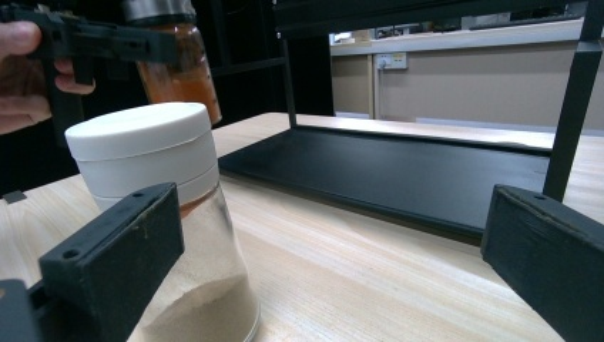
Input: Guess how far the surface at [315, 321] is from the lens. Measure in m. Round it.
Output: 0.18 m
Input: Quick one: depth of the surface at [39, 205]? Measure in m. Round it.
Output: 0.38 m
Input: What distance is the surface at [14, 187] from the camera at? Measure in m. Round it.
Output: 1.07 m
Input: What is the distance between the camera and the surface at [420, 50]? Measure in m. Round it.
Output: 1.60 m
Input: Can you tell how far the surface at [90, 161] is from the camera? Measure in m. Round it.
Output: 0.11 m
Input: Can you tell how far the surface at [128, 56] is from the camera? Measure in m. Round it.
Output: 0.24 m
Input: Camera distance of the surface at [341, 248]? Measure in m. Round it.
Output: 0.24 m
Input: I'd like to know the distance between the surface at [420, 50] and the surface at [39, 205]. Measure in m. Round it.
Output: 1.68 m
